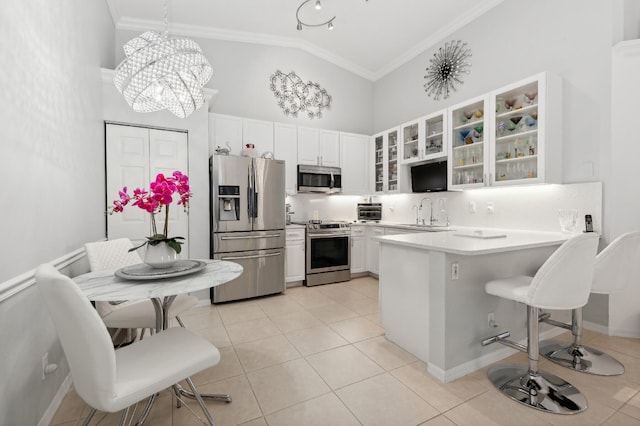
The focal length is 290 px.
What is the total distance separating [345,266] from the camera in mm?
4777

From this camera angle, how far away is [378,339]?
2668 mm

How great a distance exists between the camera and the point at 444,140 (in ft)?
13.0

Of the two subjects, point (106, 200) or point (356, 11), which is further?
point (356, 11)

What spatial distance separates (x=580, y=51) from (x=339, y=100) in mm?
3481

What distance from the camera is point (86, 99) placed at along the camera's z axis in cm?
260

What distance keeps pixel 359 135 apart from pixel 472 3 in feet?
7.82

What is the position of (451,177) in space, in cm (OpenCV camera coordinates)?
(177, -48, 388)

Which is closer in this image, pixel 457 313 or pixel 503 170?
pixel 457 313

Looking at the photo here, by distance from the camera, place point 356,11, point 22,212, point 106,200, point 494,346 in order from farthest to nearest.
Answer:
point 356,11
point 106,200
point 494,346
point 22,212

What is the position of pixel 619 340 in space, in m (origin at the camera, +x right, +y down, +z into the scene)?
(2.71, 1.15, 2.61)

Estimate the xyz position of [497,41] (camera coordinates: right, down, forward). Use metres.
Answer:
(2.26, -2.18, 3.66)

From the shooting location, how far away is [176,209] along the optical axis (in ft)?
11.5

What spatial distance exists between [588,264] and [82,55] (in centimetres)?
416

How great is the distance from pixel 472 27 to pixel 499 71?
833mm

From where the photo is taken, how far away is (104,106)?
3.16 m

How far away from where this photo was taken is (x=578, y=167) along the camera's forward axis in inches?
116

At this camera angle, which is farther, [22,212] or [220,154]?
[220,154]

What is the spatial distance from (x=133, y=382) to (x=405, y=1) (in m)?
4.73

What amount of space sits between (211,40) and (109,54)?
141 centimetres

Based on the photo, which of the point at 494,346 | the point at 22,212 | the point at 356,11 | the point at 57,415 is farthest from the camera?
the point at 356,11

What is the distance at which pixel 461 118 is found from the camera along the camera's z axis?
386 centimetres

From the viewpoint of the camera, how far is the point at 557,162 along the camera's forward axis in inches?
119
